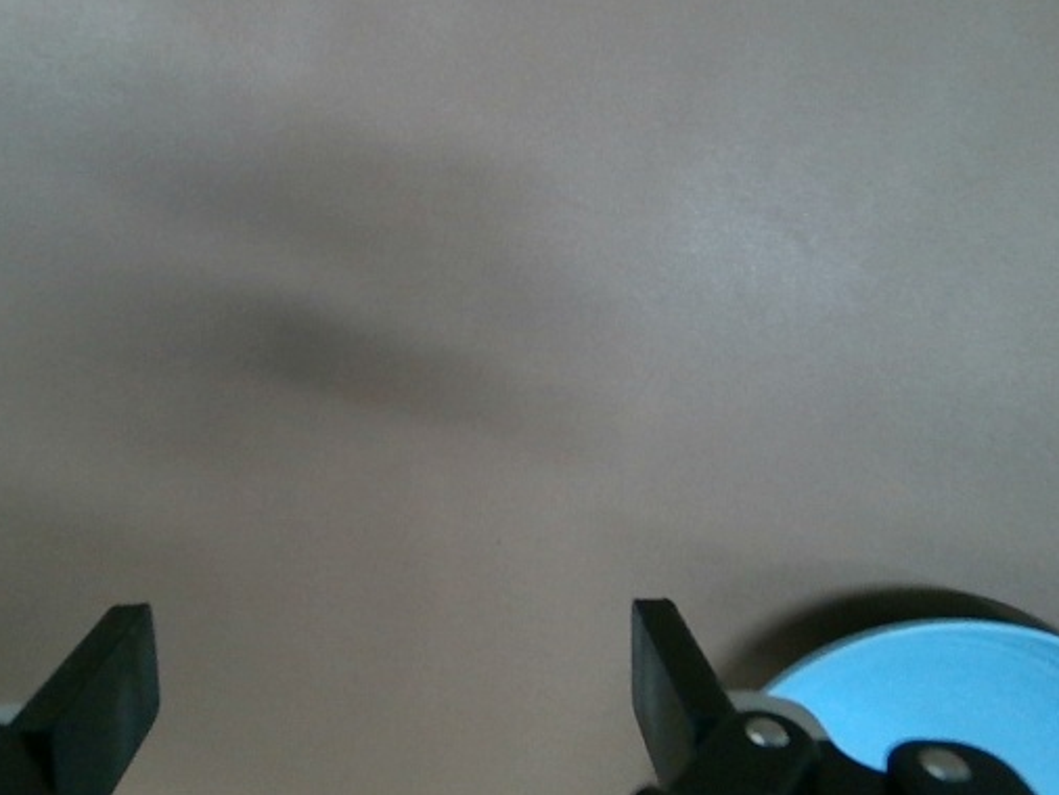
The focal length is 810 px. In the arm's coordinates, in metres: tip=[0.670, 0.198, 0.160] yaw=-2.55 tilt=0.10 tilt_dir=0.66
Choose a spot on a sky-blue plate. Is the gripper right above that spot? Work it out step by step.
Sky-blue plate: at (967, 672)
Going straight down, the gripper lands at: (459, 416)
Error right in the picture ~ 0.199 m
Error up in the picture ~ -0.099 m
Picture right, in the arm's axes = (cos(yaw), sin(yaw)) = (cos(-2.55), sin(-2.55)) = (-0.830, -0.558)
Picture up, in the arm's axes = (-sin(yaw), cos(yaw)) = (0.558, -0.830)
Move = error right * picture right + error up * picture up = 0.199 * (-0.830, -0.558) + (-0.099) * (0.558, -0.830) = (-0.220, -0.029) m
Goal = tip + move = (0.670, 0.198) + (-0.220, -0.029) = (0.450, 0.169) m
Length of the move = sqrt((-0.220)**2 + (-0.029)**2) = 0.222 m
Lined up (within 0.02 m)? 0.222 >= 0.02, so no
